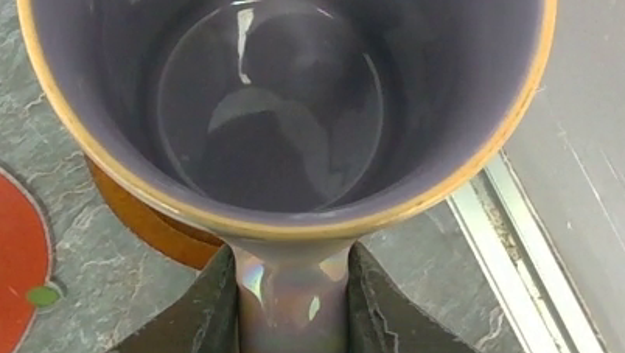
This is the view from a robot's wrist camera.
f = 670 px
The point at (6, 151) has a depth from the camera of 21.7 centimetres.
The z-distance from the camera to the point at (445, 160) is 11.6 centimetres.
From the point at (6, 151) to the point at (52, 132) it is 1.5 centimetres.
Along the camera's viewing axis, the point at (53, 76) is 9.8 centimetres out.
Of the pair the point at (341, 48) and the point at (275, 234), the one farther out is the point at (341, 48).
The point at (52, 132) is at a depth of 22.0 centimetres.
